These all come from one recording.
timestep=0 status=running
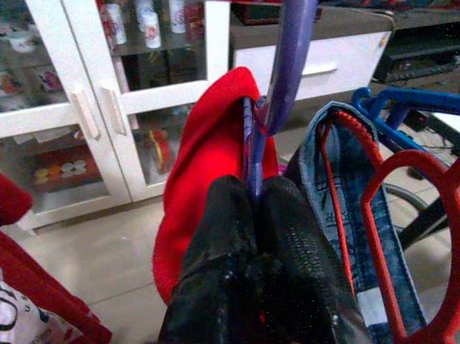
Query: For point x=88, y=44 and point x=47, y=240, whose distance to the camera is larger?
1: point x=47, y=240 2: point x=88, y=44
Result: 1
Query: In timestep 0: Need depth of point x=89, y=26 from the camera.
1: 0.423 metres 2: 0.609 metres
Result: 2
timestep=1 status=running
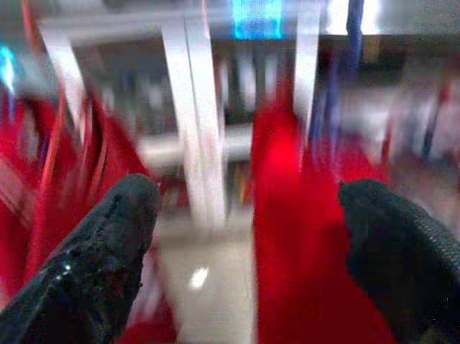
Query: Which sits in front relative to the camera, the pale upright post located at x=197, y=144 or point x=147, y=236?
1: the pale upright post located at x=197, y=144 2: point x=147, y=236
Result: 2
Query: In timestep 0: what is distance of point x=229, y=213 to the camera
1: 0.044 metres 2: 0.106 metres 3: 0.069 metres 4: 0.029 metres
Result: 3
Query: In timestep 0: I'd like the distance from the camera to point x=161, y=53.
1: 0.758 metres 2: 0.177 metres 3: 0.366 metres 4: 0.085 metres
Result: 1
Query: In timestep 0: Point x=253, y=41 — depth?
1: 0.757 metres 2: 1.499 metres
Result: 1
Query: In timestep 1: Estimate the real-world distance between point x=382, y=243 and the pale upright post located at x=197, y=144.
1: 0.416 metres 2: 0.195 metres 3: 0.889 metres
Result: 3
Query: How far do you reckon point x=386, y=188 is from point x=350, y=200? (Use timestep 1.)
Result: 0.012 metres
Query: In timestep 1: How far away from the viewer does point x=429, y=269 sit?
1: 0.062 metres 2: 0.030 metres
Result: 1
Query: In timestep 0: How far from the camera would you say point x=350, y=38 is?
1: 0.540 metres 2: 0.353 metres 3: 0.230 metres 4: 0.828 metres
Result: 4
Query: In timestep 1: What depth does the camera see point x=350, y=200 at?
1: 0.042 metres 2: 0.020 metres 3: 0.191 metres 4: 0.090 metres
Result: 4
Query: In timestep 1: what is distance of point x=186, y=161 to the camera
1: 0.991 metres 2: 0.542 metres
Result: 1
